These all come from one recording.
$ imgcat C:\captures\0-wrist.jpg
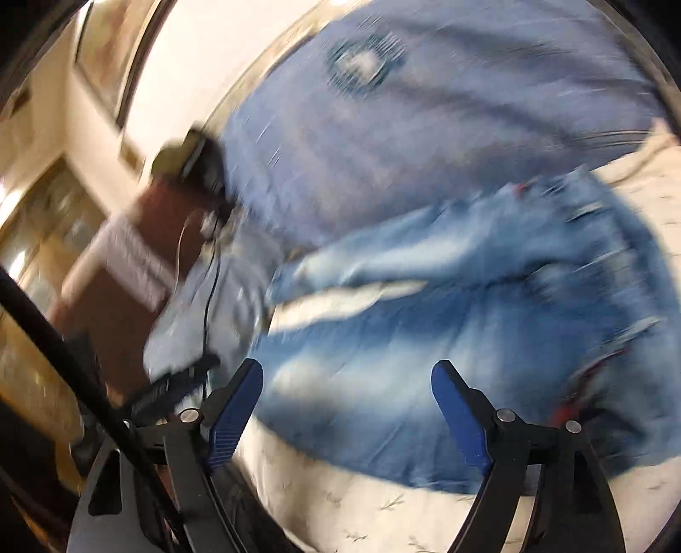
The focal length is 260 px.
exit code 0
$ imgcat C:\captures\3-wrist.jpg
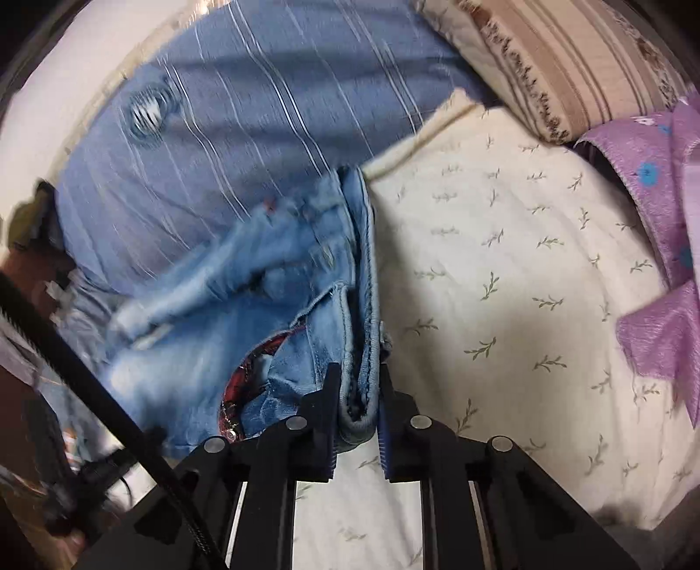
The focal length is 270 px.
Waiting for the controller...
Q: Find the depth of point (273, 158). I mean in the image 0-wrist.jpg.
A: Around 56.1 cm
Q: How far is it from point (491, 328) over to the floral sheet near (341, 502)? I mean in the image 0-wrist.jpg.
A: Around 21.0 cm
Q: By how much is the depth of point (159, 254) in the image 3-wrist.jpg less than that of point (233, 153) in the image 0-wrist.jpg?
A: 21.0 cm
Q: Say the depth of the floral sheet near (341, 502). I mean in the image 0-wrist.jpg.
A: Around 18.3 cm
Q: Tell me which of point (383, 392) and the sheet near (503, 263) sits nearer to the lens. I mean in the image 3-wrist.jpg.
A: Point (383, 392)
